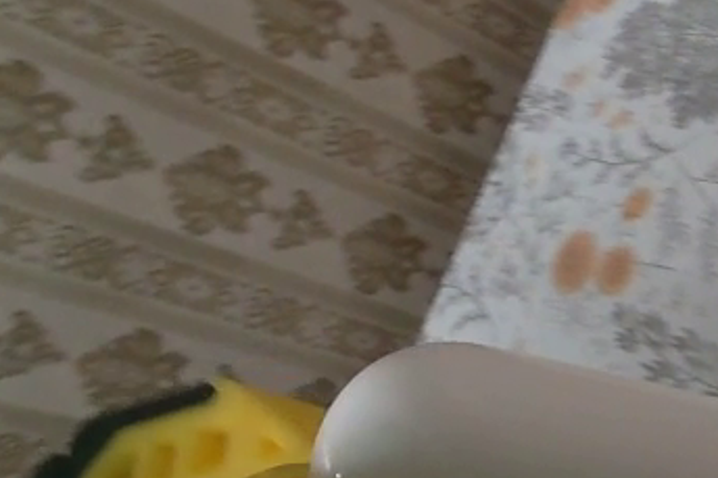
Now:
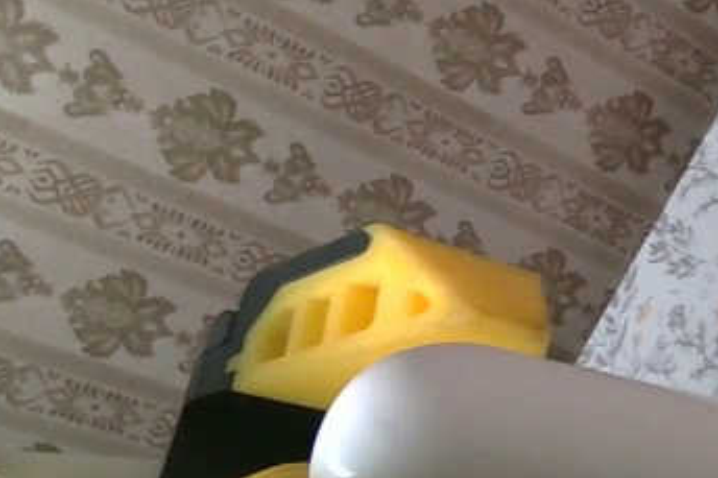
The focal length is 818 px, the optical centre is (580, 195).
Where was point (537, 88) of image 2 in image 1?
[287, 222]
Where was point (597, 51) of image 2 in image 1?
[345, 179]
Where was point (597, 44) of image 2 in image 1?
[344, 173]
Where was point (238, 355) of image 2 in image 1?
moved
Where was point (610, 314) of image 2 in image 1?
hidden
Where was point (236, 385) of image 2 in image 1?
moved
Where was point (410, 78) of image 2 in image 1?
[146, 228]
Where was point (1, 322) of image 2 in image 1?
out of view
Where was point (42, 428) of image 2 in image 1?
out of view
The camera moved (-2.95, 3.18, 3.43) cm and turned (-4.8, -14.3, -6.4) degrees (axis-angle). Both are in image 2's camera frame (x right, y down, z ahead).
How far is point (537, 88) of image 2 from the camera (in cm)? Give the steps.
Same point in image 1: (287, 222)
Lens distortion: small
Corrected for the turn = (287, 222) rotated by (4.8, 14.3, 6.4) degrees = (505, 134)
Shift in y = 134 − 88 = 46 px
Pixels from centre = 134 − 195 = -61 px
Depth = (focal length × move down − pixels from centre × move ahead) ÷ shift = (818 × 3.18 − (-61) × 3.43) ÷ 46 = (2601.24 − (-209.23)) ÷ 46 = 2810.47 ÷ 46 = 61.1 cm
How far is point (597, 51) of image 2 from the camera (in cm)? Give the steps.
Same point in image 1: (345, 179)
Lens distortion: small
Corrected for the turn = (345, 179) rotated by (4.8, 14.3, 6.4) degrees = (561, 98)
Shift in y = 98 − 51 = 47 px
Pixels from centre = 98 − 195 = -97 px
Depth = (focal length × move down − pixels from centre × move ahead) ÷ shift = (818 × 3.18 − (-97) × 3.43) ÷ 47 = (2601.24 − (-332.71)) ÷ 47 = 2933.95 ÷ 47 = 62.4 cm
